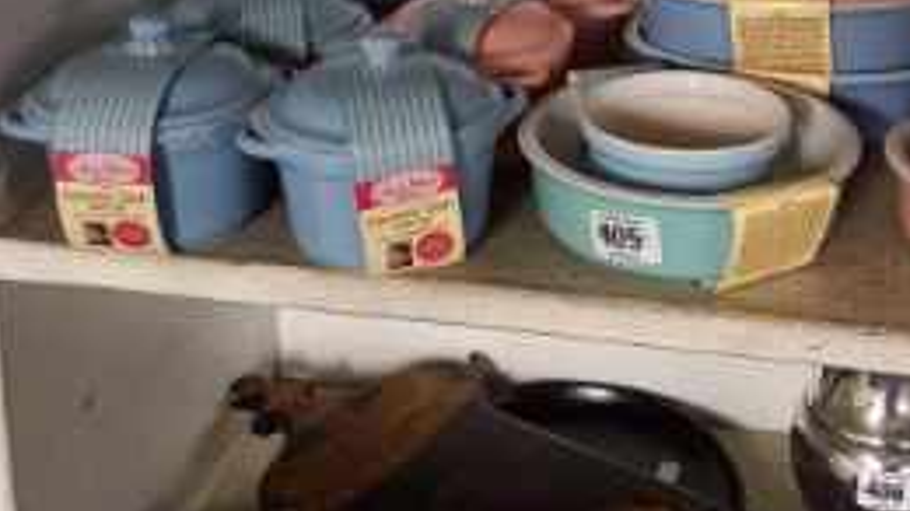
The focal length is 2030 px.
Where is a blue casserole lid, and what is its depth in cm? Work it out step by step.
Pixel: (183, 99)
Edge pixels: (22, 99), (278, 71)
Size in the image = √((278 − 22)² + (99 − 71)²) = 258 px
Actual size ≈ 12.7 cm
Distance from the camera = focal length × actual size ÷ size in the image = 2030 × 12.7 ÷ 258 = 99.9 cm
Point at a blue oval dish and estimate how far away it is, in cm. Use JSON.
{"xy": [845, 29], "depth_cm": 108.3}
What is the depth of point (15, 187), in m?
1.03
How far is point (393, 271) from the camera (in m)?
0.97
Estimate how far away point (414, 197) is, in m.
0.97
